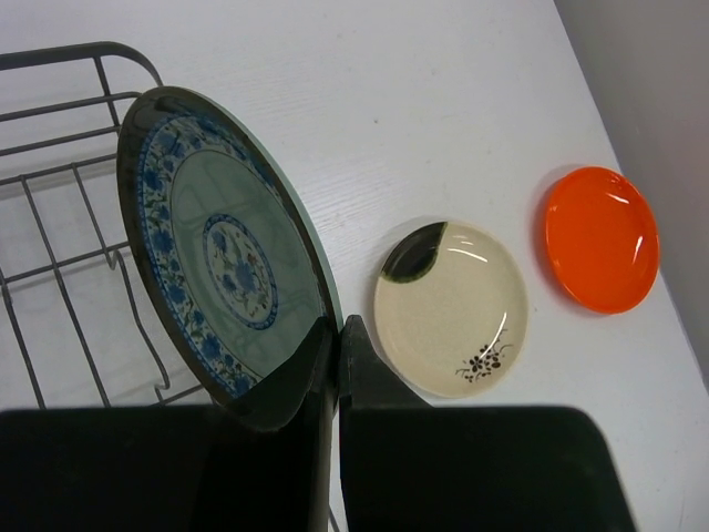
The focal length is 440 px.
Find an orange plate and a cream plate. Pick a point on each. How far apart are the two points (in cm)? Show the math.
Orange plate: at (602, 238), depth ≈ 45.1 cm
Cream plate: at (449, 310), depth ≈ 39.2 cm
Difference in the image plane ≈ 18.5 cm
Depth difference = 45.1 − 39.2 = 5.9 cm
Total distance = √(difference in the image plane² + depth difference²) = √(18.5² + 5.9²) = 19.4 cm
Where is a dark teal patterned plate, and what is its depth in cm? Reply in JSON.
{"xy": [216, 249], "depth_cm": 18.0}
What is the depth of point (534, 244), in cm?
43.3
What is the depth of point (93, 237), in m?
0.309
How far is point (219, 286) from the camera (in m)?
0.188
